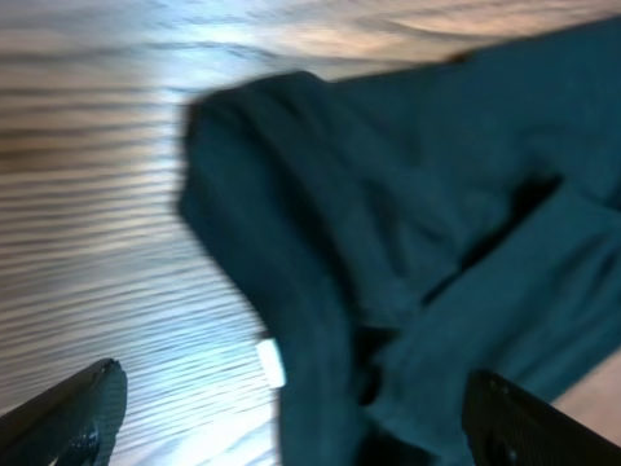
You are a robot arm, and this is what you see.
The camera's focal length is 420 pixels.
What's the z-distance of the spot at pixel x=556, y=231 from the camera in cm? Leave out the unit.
22.6
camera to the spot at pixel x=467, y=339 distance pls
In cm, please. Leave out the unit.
22.5
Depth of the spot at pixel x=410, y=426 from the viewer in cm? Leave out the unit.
21.7
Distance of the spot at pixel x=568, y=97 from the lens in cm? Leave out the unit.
21.5
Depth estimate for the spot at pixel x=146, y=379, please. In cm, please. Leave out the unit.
16.9
